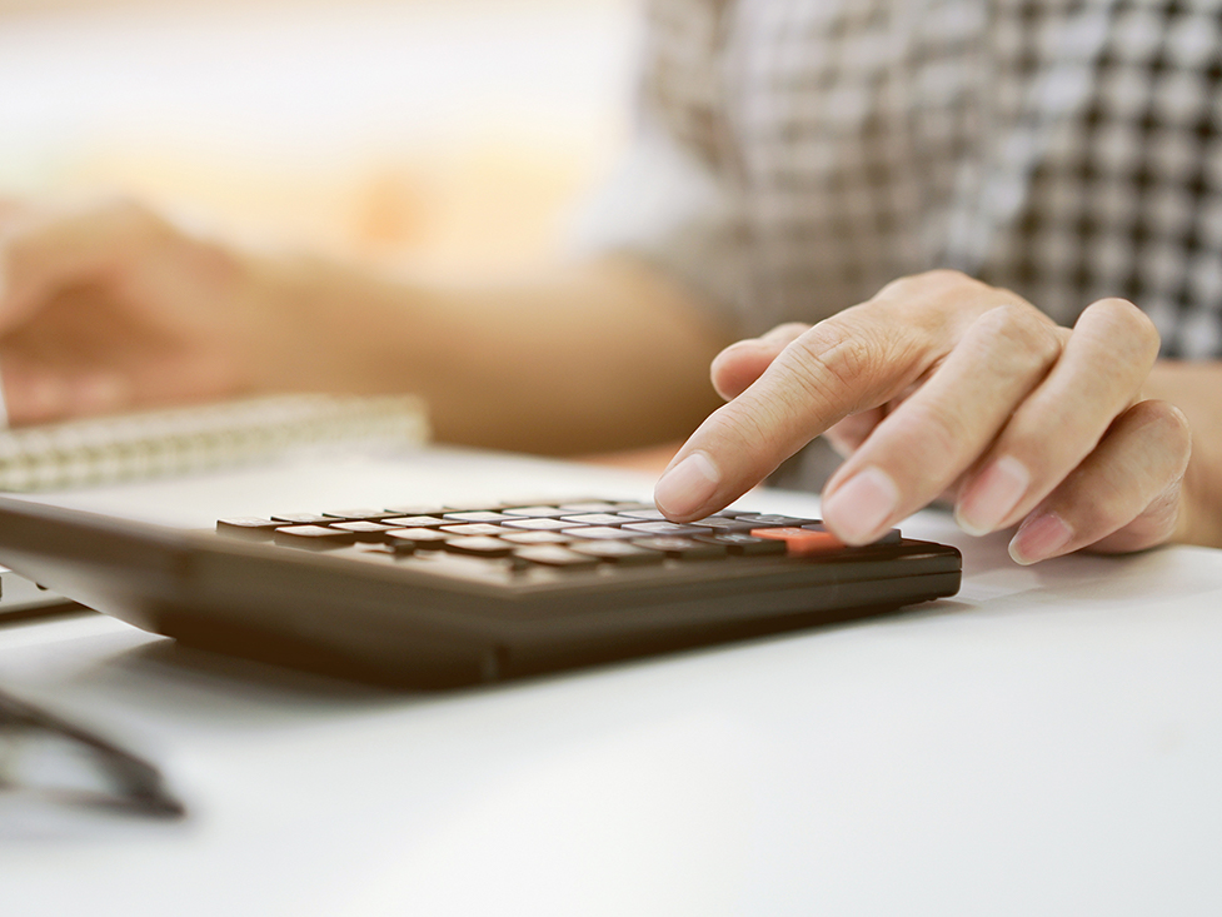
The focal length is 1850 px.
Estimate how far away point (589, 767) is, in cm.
25.6
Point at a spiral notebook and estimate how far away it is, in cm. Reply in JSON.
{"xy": [86, 443], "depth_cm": 47.8}
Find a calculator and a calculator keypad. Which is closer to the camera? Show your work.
Calculator: at (435, 581), depth ≈ 26.5 cm
Calculator keypad: at (547, 536), depth ≈ 30.5 cm
Depths: 26.5 < 30.5
Closer to the camera: calculator
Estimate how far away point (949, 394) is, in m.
0.319
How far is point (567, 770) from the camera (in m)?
0.255
